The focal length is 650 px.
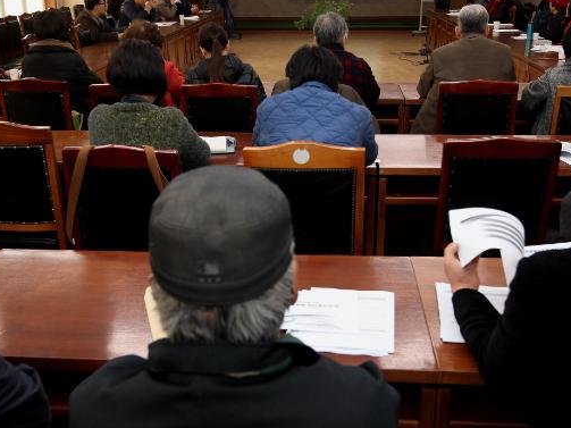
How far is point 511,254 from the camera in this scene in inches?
51.6

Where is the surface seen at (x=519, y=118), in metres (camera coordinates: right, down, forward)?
(1.34, -0.54, 3.75)

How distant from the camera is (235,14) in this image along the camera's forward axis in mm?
16482

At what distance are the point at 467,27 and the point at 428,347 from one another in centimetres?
332

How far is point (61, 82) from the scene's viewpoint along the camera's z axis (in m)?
3.66

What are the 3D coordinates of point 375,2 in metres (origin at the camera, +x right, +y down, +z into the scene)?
(2.19, -5.16, 15.99)

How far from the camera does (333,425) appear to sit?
0.76 metres

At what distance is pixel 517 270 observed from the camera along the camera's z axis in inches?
43.3

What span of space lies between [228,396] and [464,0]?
11.3 meters

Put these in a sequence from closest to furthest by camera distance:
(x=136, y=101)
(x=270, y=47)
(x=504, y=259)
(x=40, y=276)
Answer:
(x=504, y=259), (x=40, y=276), (x=136, y=101), (x=270, y=47)

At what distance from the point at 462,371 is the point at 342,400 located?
1.79ft

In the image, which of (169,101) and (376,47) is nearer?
(169,101)

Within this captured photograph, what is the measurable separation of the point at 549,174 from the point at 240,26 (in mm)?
14828

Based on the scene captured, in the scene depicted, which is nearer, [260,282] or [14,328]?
[260,282]

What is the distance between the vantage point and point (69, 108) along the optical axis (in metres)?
3.85

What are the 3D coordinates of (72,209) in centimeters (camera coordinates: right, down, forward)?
(-68, -1, 206)

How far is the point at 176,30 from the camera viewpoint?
331 inches

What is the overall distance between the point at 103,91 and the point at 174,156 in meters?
2.00

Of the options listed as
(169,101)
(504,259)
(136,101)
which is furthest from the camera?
(169,101)

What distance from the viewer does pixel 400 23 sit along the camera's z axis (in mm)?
16084

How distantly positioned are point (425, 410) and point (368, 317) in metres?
0.22

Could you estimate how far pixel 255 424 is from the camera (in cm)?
74

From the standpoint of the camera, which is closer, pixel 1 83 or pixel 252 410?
pixel 252 410
